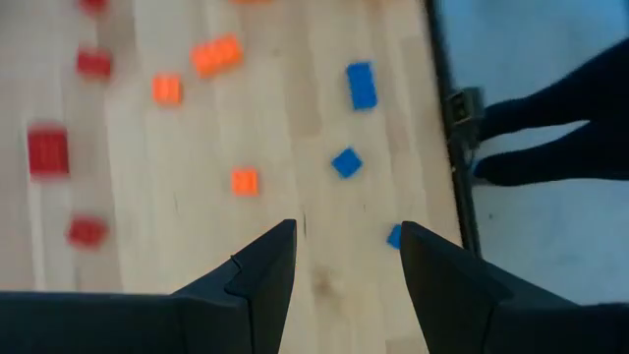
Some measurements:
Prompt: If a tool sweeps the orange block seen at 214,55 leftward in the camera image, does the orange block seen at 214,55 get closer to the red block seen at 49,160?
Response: yes

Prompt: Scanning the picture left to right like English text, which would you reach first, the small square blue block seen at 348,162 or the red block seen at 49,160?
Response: the red block

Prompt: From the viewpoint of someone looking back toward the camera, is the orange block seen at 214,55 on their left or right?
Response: right

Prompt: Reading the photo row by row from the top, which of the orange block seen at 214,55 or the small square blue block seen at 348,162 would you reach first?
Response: the orange block

